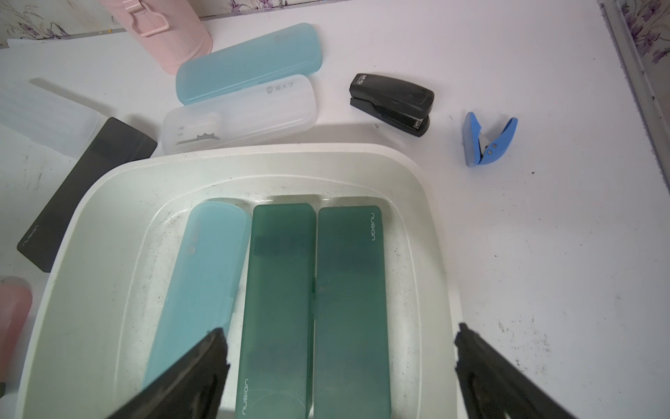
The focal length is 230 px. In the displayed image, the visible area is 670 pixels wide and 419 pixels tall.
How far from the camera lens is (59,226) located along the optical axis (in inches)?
11.88

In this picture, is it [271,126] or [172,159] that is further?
[271,126]

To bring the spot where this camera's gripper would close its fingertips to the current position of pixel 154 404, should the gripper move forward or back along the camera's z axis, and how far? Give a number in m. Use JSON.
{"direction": "back", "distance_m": 0.033}

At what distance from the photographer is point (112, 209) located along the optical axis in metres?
0.260

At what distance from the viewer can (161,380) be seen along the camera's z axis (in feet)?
0.229

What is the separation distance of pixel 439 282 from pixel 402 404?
0.125 metres

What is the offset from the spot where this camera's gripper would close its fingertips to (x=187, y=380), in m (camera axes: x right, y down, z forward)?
(-0.046, -0.001, -0.023)

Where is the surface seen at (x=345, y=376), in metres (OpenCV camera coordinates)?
(0.009, 0.145, 0.218)

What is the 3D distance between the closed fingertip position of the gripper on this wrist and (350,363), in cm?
15.2

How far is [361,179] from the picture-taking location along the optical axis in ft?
0.835

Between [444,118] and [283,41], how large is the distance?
0.255m

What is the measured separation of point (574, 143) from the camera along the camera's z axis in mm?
270

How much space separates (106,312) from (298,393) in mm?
230

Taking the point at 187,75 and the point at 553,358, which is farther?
the point at 187,75

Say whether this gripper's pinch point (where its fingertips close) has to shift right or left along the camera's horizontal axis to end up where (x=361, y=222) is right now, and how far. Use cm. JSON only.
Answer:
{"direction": "right", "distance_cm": 2.7}

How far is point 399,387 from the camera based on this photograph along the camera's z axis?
0.228 m

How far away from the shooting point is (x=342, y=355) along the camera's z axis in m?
0.222

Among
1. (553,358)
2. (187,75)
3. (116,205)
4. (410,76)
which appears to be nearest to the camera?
(553,358)

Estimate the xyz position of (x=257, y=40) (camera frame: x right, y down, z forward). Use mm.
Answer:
(-119, -238, 358)

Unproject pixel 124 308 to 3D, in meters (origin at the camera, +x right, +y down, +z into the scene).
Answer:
(-0.250, 0.110, 0.277)

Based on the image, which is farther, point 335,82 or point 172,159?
point 335,82

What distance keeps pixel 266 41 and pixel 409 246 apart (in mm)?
346

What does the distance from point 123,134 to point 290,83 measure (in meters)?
0.247

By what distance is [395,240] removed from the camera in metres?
0.263

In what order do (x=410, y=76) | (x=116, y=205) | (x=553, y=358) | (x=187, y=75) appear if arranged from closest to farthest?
(x=553, y=358), (x=116, y=205), (x=410, y=76), (x=187, y=75)

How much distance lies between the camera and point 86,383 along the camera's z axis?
23.6 centimetres

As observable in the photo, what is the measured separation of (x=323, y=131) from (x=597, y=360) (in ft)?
1.175
